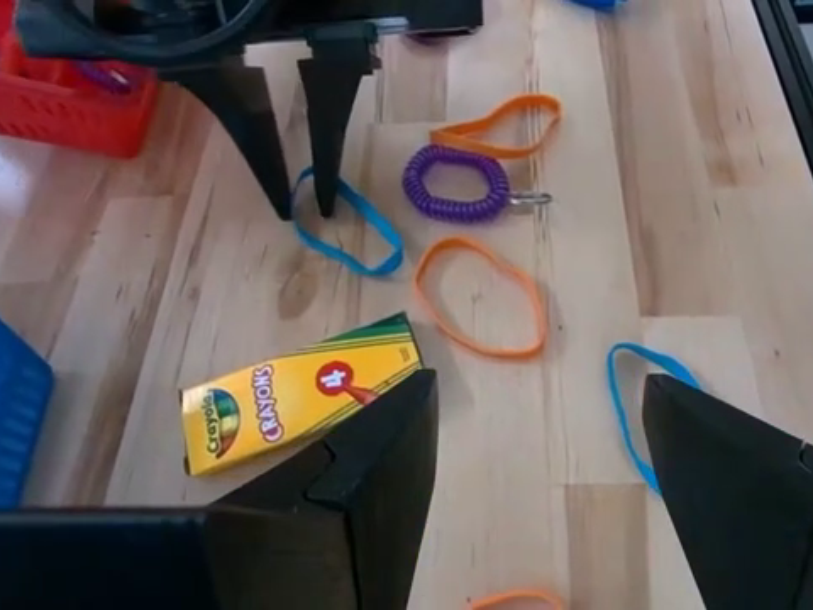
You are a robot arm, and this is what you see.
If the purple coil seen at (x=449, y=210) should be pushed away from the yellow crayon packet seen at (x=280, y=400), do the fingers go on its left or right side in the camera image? Left
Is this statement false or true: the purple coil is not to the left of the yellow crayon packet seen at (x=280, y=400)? True
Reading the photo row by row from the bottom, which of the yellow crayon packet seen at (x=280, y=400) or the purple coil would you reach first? The yellow crayon packet
